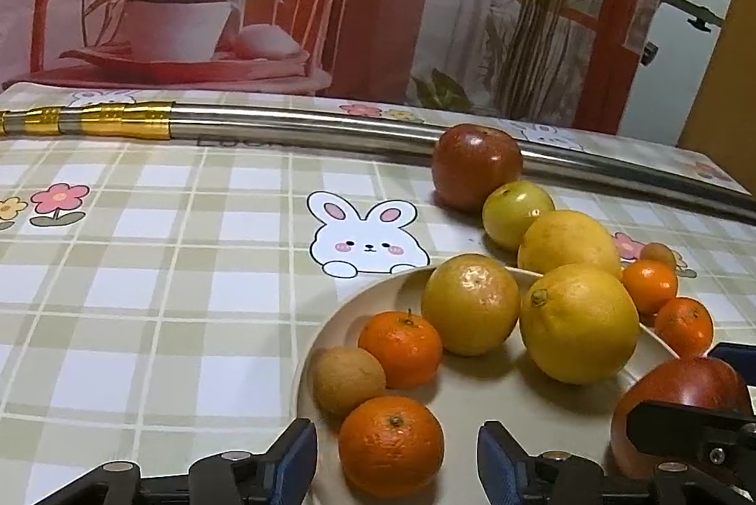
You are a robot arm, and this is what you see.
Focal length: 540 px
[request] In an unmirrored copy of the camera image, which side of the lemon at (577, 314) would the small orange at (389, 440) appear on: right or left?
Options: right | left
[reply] left
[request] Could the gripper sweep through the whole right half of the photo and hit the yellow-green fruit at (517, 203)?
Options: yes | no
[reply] yes
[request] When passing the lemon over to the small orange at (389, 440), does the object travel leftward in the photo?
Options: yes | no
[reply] yes
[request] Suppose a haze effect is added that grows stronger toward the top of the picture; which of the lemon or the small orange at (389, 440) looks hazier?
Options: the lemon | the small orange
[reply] the lemon
